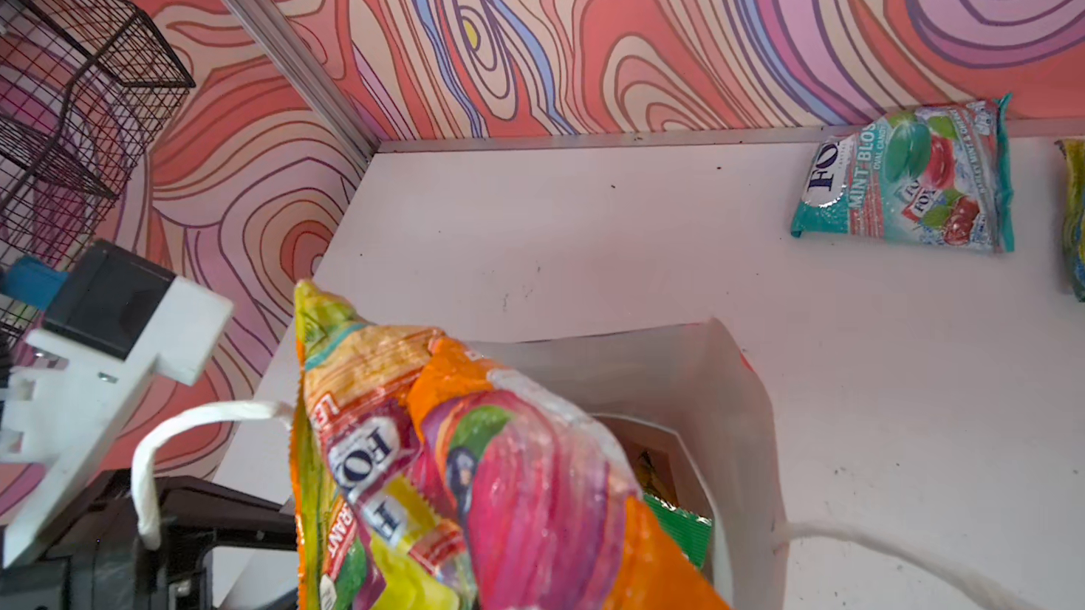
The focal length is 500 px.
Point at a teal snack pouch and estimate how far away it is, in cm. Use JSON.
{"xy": [908, 180], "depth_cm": 40.4}
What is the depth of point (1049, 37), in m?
0.39
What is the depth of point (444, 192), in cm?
66.6
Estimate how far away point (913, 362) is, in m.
0.38
